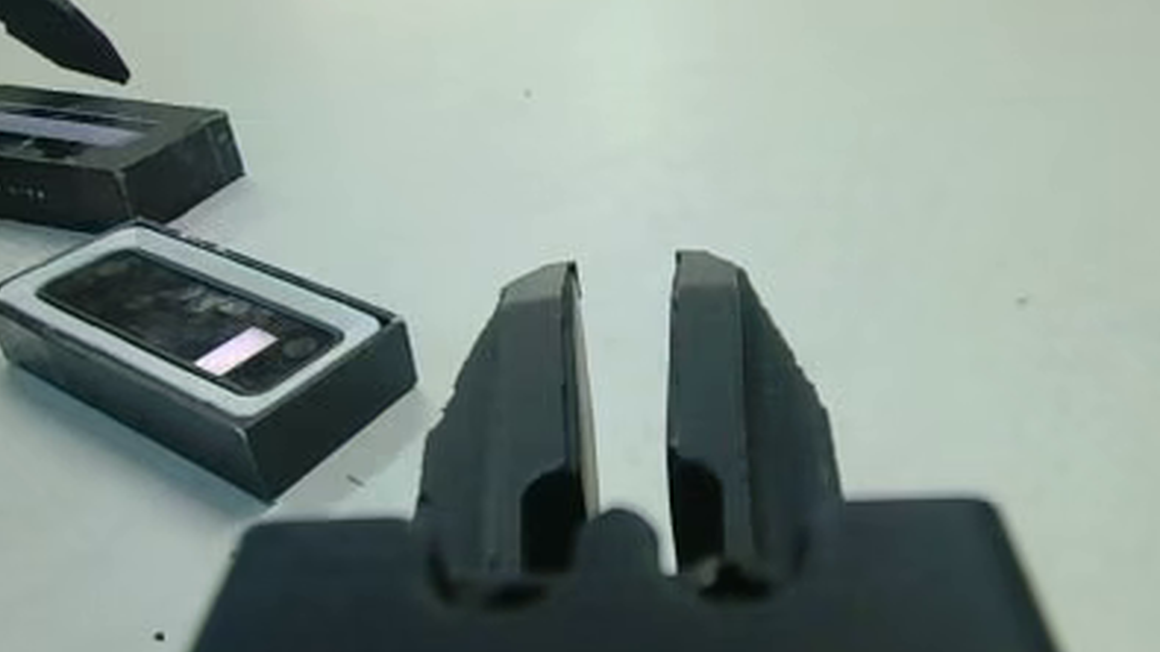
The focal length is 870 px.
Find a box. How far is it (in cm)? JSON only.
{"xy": [262, 444], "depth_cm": 18.8}
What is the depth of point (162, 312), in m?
0.222
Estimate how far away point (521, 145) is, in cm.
35.4
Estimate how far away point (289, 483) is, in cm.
19.8
